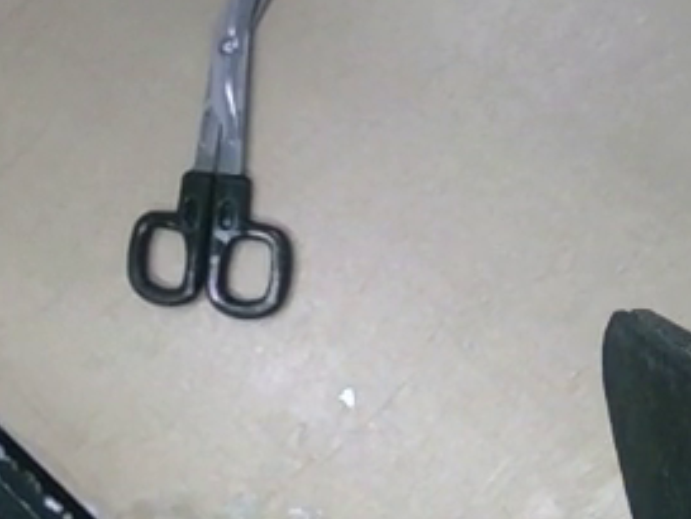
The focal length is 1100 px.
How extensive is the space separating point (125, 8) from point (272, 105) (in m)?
0.073

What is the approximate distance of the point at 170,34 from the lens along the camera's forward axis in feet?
1.268

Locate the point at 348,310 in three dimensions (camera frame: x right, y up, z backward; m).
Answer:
(0.000, -0.016, -0.358)

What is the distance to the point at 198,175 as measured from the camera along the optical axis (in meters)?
0.376

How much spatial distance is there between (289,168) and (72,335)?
108 millimetres

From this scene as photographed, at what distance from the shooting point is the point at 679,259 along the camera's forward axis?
0.316 m

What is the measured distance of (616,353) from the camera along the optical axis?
0.490 ft

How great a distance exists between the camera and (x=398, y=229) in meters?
0.351

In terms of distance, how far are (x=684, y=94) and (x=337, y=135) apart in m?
0.109

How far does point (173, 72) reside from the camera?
0.386m

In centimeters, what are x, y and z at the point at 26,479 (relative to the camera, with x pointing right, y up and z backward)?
(-12.0, -8.2, -41.0)

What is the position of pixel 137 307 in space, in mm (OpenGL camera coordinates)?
(-75, -17, -392)

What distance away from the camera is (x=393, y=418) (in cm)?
35.2

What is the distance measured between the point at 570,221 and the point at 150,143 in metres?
0.152

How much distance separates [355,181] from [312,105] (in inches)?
1.18

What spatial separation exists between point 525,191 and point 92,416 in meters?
0.178

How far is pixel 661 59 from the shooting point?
0.318 meters

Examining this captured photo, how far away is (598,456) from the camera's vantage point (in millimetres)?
325
